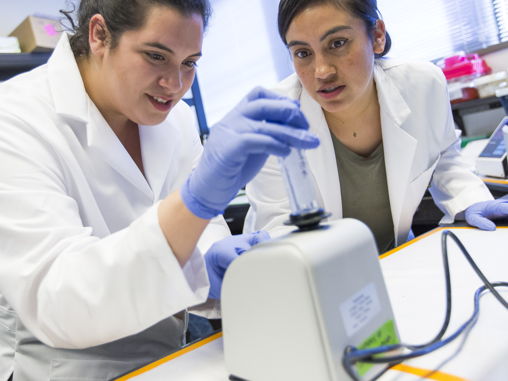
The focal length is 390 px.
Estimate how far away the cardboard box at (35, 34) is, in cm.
265.6
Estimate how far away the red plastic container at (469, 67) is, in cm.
211.5
